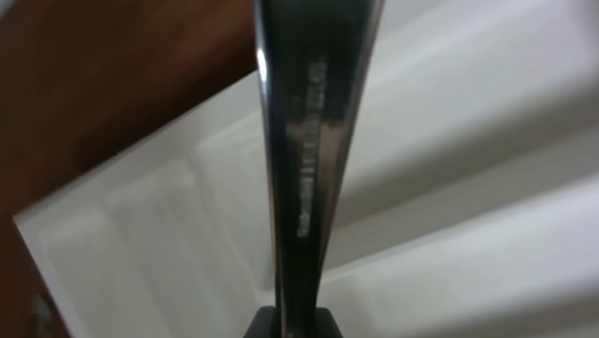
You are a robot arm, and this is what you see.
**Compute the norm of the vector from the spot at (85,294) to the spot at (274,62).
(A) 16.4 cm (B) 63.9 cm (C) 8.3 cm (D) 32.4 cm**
(D)

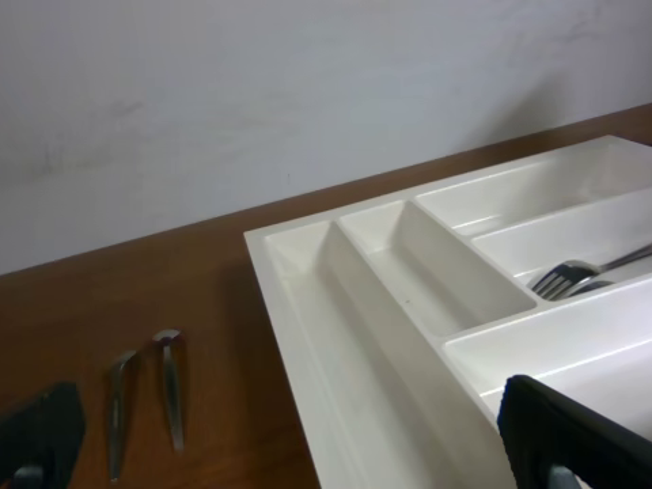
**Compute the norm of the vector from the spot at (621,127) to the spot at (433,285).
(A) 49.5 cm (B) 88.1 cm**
(A)

